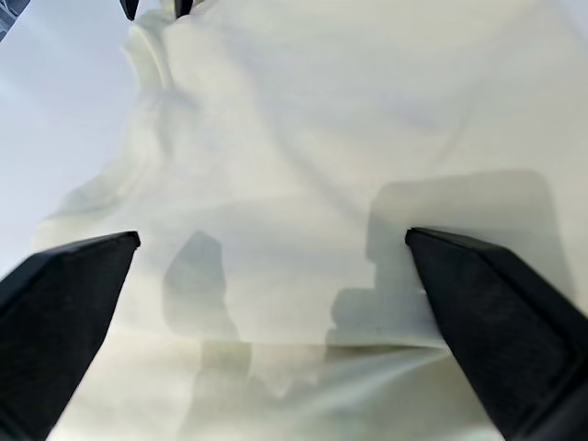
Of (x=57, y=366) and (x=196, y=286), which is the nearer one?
(x=57, y=366)

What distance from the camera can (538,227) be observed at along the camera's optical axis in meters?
0.084

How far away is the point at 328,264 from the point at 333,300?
13 millimetres

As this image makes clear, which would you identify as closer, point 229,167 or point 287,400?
point 287,400

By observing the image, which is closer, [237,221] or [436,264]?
[436,264]

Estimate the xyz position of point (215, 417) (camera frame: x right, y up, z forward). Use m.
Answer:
(-0.027, -0.066, 0.098)

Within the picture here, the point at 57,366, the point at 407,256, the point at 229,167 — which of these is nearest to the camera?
the point at 57,366

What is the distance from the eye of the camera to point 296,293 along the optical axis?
9.2cm

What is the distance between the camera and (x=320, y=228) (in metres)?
0.103

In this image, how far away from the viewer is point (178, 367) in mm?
108

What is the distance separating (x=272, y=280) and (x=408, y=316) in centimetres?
4.4

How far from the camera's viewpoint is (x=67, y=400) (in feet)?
0.213

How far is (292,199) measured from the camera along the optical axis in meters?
0.108

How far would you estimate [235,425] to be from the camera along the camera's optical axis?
0.315 ft

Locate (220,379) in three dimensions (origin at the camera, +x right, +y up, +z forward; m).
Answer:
(-0.026, -0.055, 0.104)

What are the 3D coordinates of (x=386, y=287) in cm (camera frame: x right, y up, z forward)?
(3.0, -1.7, 8.8)

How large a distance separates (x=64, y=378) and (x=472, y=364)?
0.318 feet

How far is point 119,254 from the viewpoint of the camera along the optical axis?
0.090 metres

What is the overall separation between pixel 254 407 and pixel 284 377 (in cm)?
2.0

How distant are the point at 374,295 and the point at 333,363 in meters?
0.024

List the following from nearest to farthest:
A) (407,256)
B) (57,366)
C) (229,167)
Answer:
(57,366), (407,256), (229,167)

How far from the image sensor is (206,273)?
0.115 metres
